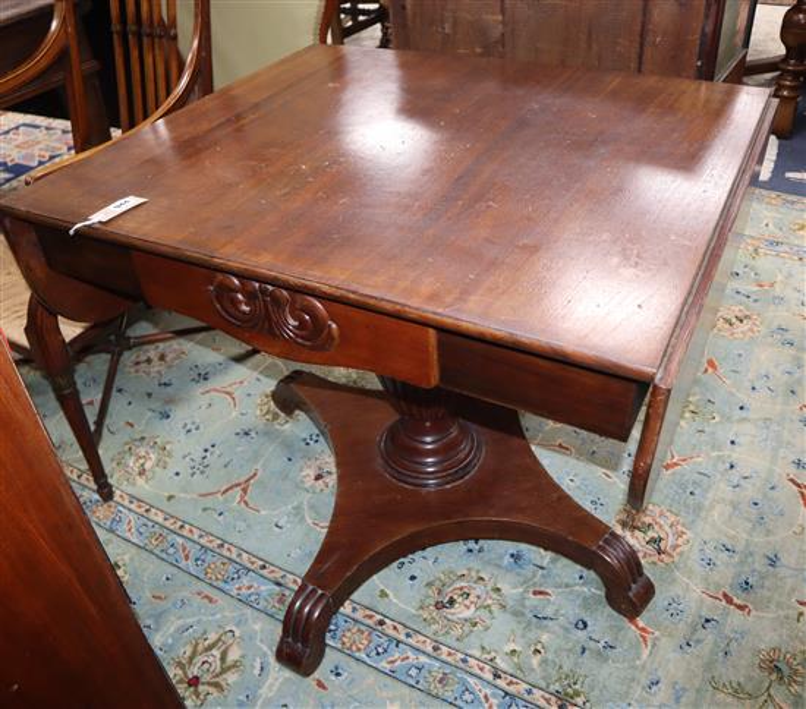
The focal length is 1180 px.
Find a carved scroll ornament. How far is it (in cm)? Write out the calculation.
Position in the image: (274, 312)
Edge pixels: (210, 287), (337, 336)
Span in pixels = sqrt((337 - 210)**2 + (336 - 287)**2) = 136 px
Actual span ~ 16.0 cm
Depth = focal length * actual span / span in pixels = 1180 * 16.0 / 136 = 138.8 cm
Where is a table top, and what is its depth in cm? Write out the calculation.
Position in the image: (440, 192)
Edge pixels: (6, 198), (733, 210)
Span in pixels = sqrt((733 - 6)**2 + (210 - 198)**2) = 727 px
Actual span ~ 91.4 cm
Depth = focal length * actual span / span in pixels = 1180 * 91.4 / 727 = 148.4 cm
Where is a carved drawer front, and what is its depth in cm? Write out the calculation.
Position in the image: (292, 321)
Edge pixels: (137, 271), (435, 362)
Span in pixels = sqrt((435 - 137)**2 + (362 - 271)**2) = 312 px
Actual span ~ 36.6 cm
Depth = focal length * actual span / span in pixels = 1180 * 36.6 / 312 = 138.4 cm
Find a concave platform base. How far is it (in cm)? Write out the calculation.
Position in the image: (433, 510)
Edge pixels: (336, 501), (626, 542)
Span in pixels = sqrt((626 - 336)**2 + (542 - 501)**2) = 293 px
Actual span ~ 44.6 cm
Depth = focal length * actual span / span in pixels = 1180 * 44.6 / 293 = 179.6 cm
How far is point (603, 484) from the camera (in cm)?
195.8
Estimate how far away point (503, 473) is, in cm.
186.4
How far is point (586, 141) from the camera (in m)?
1.569
